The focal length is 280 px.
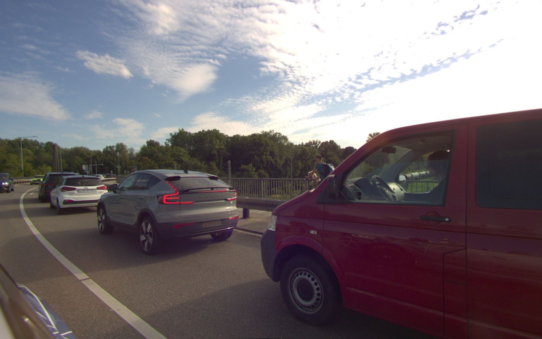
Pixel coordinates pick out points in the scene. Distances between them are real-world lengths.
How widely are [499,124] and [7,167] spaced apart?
70566mm

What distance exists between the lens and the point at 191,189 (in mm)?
5147

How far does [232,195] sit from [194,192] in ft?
3.02

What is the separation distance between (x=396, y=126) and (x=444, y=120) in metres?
0.36

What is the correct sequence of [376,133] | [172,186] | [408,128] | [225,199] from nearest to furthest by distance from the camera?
[408,128]
[376,133]
[172,186]
[225,199]

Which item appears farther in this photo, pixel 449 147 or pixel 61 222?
pixel 61 222

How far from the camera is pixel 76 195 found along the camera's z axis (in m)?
10.8

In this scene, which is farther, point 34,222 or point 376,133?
point 34,222

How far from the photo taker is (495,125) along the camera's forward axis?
1922 millimetres

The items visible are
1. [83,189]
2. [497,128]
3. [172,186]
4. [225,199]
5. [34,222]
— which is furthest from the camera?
[83,189]

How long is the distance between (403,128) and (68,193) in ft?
39.6

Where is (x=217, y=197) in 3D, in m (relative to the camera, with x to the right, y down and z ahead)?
(-0.94, 0.54, 5.41)

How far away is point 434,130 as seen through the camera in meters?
2.20

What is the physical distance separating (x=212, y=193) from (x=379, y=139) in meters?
3.51

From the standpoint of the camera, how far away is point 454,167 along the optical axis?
203cm

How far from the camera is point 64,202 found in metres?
10.5

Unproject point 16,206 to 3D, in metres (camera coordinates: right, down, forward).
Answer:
(-12.40, 1.84, 13.97)

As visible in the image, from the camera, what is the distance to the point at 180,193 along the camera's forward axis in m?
5.01

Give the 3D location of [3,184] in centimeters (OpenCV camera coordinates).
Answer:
(-2281, 133, 2437)

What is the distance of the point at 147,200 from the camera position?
5.16 m

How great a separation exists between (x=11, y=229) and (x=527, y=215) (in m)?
10.8

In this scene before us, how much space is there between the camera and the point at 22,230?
25.3ft

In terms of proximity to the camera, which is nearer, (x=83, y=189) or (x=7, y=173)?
(x=83, y=189)
